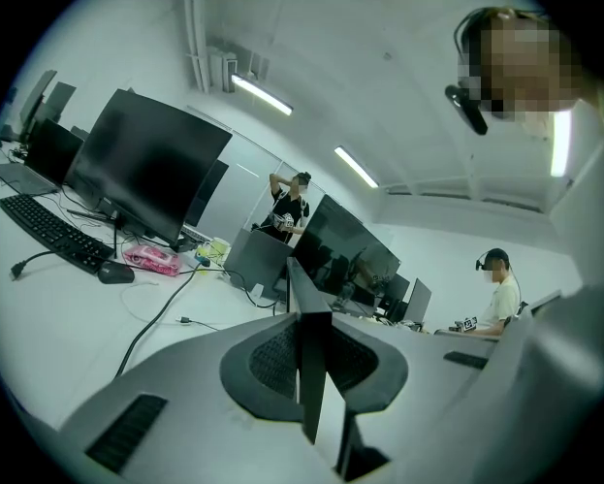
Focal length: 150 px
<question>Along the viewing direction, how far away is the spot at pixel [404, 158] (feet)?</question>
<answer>8.0</answer>
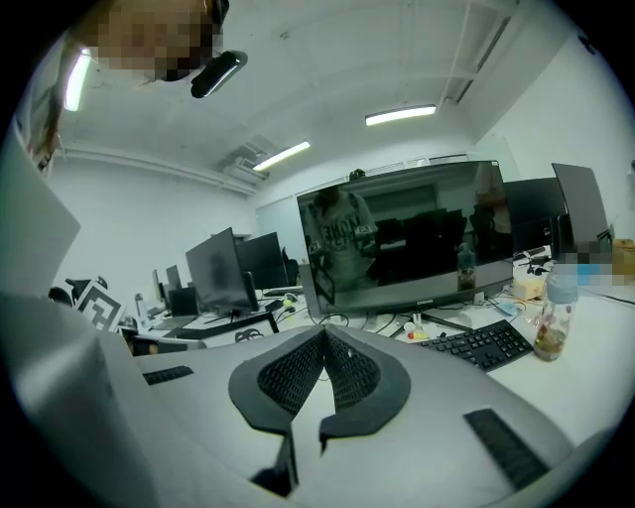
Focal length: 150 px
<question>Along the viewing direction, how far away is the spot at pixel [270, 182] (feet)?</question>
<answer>11.4</answer>
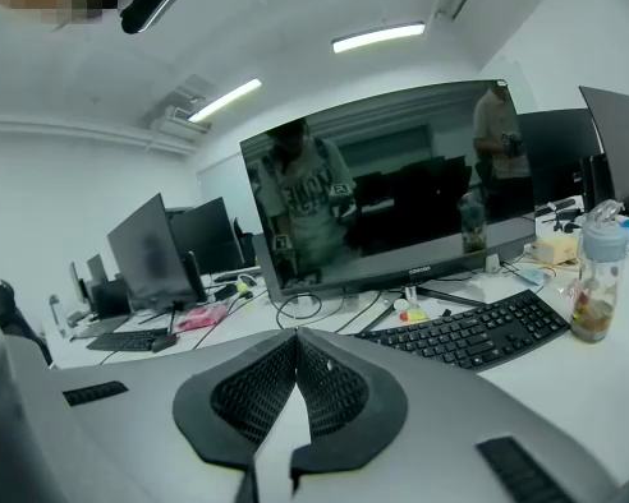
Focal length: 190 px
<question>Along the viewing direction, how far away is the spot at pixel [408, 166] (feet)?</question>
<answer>1.1</answer>
